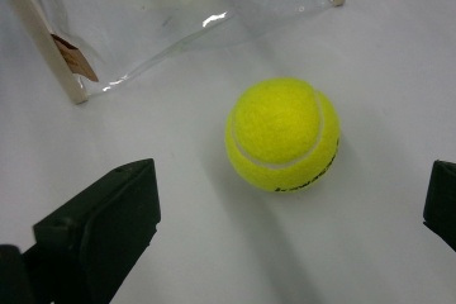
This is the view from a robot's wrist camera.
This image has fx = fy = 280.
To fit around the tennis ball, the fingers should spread 60 millimeters.
